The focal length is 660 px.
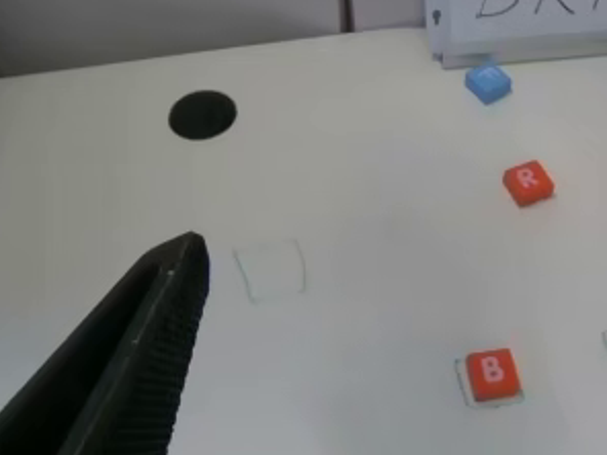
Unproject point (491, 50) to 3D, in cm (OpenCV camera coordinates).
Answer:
(17.2, -16.2, 60.0)

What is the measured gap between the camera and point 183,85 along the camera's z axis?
625mm

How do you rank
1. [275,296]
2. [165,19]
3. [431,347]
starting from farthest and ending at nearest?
1. [165,19]
2. [275,296]
3. [431,347]

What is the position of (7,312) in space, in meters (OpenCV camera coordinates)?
(-0.210, 0.063, 0.506)

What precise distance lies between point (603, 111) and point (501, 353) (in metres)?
0.27

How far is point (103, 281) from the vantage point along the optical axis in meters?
0.51

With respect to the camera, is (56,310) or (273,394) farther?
(56,310)

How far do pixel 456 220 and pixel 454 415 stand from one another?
0.520 ft

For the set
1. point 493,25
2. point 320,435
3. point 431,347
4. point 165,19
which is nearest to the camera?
point 320,435

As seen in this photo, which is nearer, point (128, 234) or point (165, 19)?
point (128, 234)

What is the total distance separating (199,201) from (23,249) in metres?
0.14

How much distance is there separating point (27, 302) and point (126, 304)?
1.445 feet

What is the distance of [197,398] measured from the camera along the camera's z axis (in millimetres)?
451

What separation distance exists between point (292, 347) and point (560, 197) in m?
0.24

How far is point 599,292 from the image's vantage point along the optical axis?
18.23 inches

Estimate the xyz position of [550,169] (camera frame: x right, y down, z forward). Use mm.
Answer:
(205, -49, 532)

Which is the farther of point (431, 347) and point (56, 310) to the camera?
point (56, 310)

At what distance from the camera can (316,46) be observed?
25.09 inches

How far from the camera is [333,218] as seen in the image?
52.5 centimetres

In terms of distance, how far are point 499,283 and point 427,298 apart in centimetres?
5.5

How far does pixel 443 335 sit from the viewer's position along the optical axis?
45.8 cm

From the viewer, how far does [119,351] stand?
0.10 m

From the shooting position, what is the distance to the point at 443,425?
0.42 metres
